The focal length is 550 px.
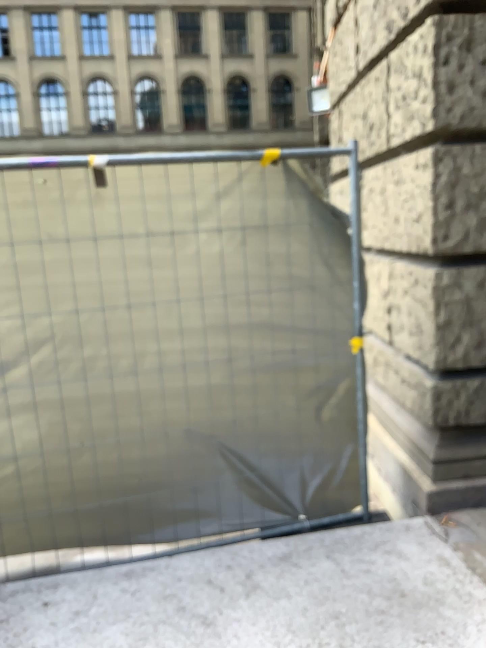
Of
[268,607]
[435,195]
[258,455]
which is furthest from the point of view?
[258,455]

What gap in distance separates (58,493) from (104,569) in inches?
26.1

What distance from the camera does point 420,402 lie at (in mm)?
2596

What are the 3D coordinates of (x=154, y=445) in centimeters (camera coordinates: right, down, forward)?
(-47, 65, 289)

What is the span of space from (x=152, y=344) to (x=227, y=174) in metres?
0.92

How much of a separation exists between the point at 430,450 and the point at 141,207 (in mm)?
1719

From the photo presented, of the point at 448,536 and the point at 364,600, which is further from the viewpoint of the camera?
the point at 448,536

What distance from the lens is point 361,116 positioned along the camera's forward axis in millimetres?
3176

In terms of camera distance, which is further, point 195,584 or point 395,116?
point 395,116

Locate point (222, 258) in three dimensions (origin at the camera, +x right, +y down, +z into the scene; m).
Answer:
(-0.10, -0.31, 2.63)

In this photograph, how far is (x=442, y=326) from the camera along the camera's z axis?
240 cm

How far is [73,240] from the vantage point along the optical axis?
8.10ft

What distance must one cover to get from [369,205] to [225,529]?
1.91 meters

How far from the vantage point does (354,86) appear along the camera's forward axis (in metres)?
3.36

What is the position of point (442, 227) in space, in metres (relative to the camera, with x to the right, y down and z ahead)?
(0.85, -0.40, 2.34)

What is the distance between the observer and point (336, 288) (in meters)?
2.65

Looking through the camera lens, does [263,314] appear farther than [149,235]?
Yes

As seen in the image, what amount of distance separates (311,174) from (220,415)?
4.28 feet

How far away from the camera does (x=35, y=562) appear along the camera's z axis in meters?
2.42

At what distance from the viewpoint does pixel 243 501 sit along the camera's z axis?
9.23 feet

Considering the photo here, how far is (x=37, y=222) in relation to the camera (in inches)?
93.7

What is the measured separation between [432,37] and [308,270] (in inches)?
43.3

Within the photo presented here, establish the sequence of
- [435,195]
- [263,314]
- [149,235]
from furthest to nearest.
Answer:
[263,314] > [149,235] > [435,195]
